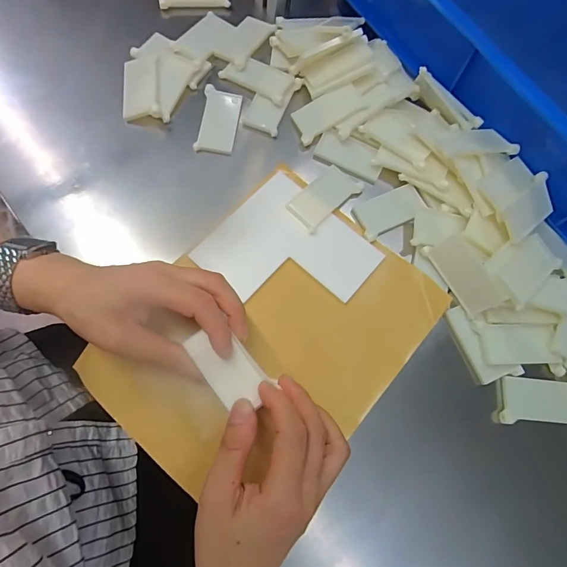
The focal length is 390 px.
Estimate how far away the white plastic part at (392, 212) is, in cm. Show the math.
Edges: (359, 224), (418, 193)
Actual size ≈ 6.6 cm
Size in pixels = √((418 - 359)² + (224 - 193)²) = 67 px
Distance from the camera = focal length · actual size / size in pixels = 390 · 6.6 / 67 = 38.4 cm
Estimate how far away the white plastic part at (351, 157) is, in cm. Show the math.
Edges: (319, 140), (381, 169)
Actual size ≈ 7.1 cm
Size in pixels = √((381 - 319)² + (169 - 140)²) = 68 px
Distance from the camera = focal length · actual size / size in pixels = 390 · 7.1 / 68 = 40.7 cm
